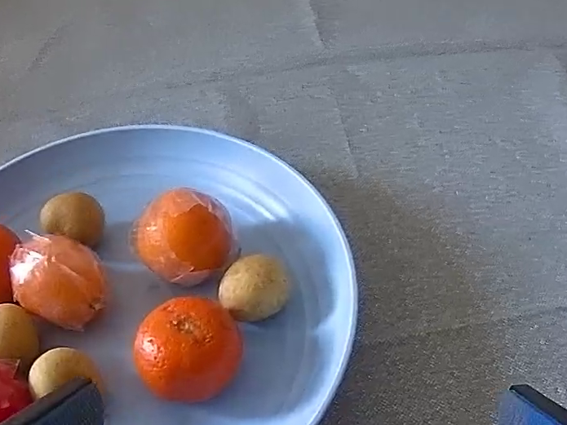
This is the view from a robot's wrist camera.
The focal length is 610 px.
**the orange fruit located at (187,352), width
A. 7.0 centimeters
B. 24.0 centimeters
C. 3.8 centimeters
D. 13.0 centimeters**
C

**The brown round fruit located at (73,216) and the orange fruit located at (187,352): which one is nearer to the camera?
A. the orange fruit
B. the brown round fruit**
A

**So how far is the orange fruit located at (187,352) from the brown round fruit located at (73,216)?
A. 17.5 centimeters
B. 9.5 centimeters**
B

